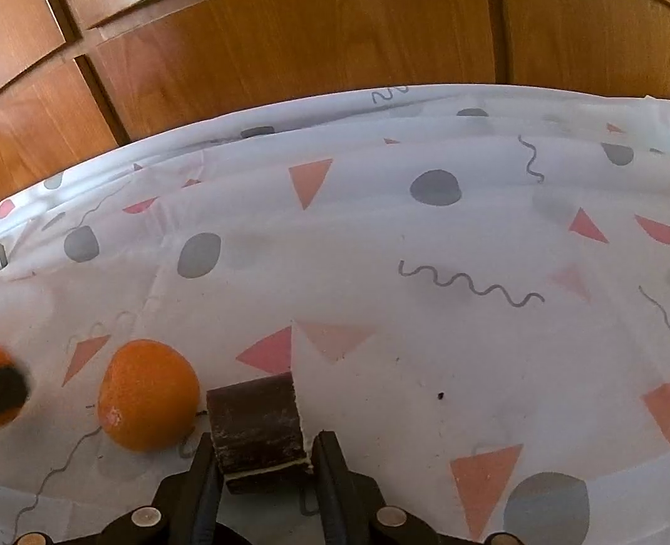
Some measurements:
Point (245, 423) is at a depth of 4 inches.
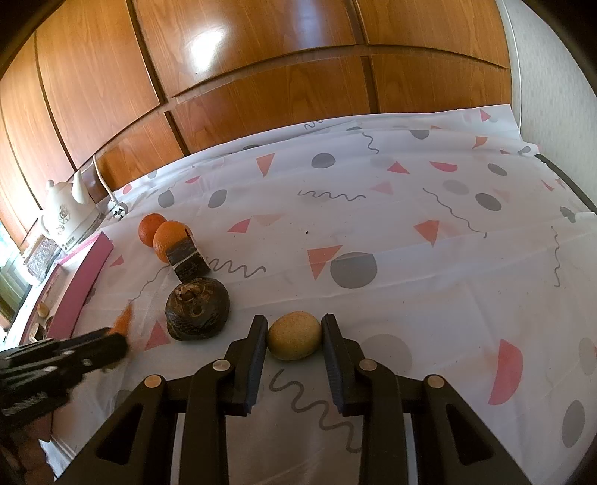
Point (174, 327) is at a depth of 5 inches.
